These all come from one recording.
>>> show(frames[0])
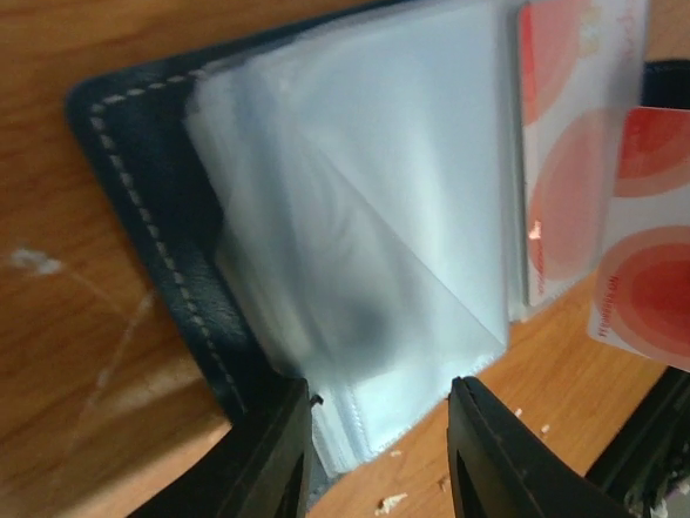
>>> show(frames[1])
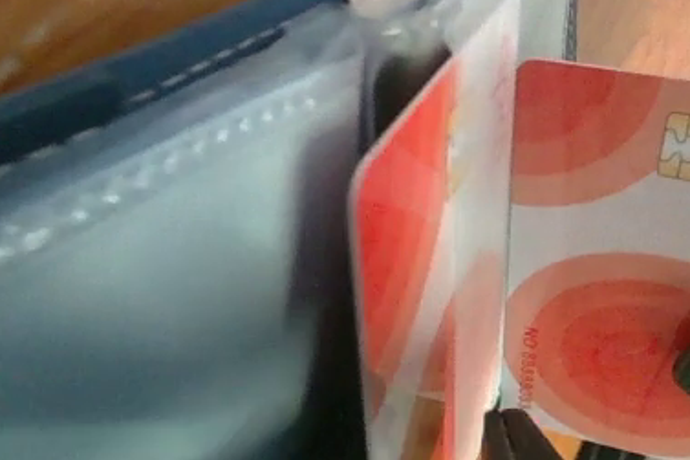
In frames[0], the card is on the right.
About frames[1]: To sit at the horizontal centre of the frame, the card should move left.
